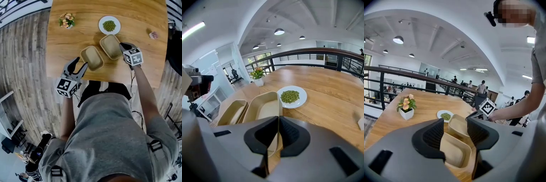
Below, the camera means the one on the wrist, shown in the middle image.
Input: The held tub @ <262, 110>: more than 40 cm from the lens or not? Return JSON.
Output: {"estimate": false}
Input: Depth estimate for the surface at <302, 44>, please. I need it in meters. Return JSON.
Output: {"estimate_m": 3.727}
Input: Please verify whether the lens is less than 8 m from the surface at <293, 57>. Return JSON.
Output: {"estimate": true}
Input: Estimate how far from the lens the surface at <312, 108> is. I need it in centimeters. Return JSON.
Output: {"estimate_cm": 17.0}
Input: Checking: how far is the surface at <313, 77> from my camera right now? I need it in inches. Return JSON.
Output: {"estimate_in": 13.1}
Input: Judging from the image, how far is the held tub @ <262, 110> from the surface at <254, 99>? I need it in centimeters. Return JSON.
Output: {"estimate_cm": 4.7}
